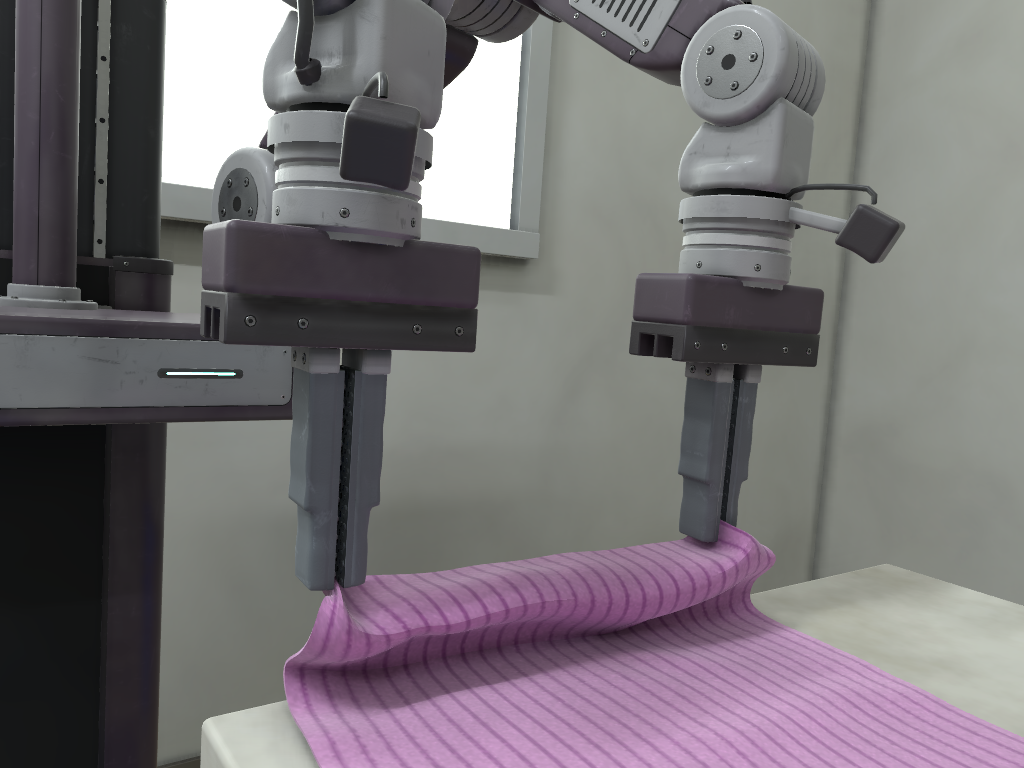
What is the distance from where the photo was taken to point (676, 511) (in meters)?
1.95

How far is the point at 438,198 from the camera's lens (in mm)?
1480

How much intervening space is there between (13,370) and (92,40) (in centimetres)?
40.6

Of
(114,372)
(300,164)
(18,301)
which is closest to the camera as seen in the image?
(300,164)

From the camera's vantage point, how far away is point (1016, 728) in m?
0.39

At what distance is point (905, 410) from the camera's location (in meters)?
2.08

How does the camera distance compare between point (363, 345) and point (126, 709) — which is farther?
point (126, 709)

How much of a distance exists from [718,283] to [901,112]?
1.99 m

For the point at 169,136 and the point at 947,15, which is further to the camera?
the point at 947,15

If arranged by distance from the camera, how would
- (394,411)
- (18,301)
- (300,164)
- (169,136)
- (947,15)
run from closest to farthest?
(300,164) < (18,301) < (169,136) < (394,411) < (947,15)

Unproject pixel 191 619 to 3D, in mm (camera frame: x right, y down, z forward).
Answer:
(-522, 383, 1315)

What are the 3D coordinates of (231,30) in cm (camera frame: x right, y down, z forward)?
(-43.2, -54.4, 124.3)

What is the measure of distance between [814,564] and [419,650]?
2.13m

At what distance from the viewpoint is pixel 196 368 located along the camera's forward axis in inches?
25.29

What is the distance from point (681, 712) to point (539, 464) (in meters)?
1.31

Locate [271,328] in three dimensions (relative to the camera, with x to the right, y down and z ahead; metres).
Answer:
(-0.095, -0.022, 0.318)

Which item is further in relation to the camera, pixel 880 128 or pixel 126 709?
pixel 880 128

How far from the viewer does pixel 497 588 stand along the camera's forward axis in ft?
1.31

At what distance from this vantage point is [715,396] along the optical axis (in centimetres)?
46.8

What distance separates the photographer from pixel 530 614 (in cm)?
40.4

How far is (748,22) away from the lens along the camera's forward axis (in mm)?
437

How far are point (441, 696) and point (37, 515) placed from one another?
2.049 ft

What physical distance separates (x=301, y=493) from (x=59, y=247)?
54.1cm
